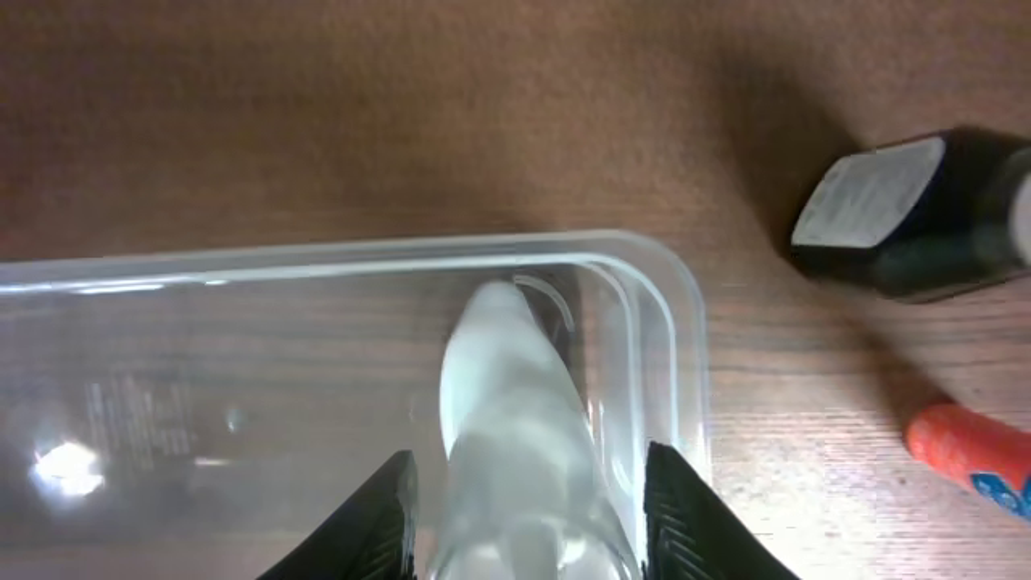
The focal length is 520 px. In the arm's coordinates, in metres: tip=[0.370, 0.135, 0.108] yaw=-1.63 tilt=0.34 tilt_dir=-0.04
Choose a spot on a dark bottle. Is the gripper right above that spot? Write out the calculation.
Dark bottle: pixel (914, 219)
Going straight down, the gripper lands at: (514, 347)
Error right in the image ≈ 0.108 m
Error up in the image ≈ 0.049 m
Image right, in the arm's axes = (cos(yaw), sin(yaw)) = (cos(-1.63), sin(-1.63)) = (-0.059, -0.998)
Image up, in the arm's axes = (-sin(yaw), cos(yaw)) = (0.998, -0.059)
Move = error right * image right + error up * image up = 0.108 * (-0.059, -0.998) + 0.049 * (0.998, -0.059) = (0.043, -0.111) m
Goal = tip + move = (0.370, 0.135) + (0.043, -0.111) = (0.413, 0.024) m
Length of the move = sqrt(0.043^2 + (-0.111)^2) = 0.119 m
Lined up (within 0.02 m)? 0.119 >= 0.02, so no
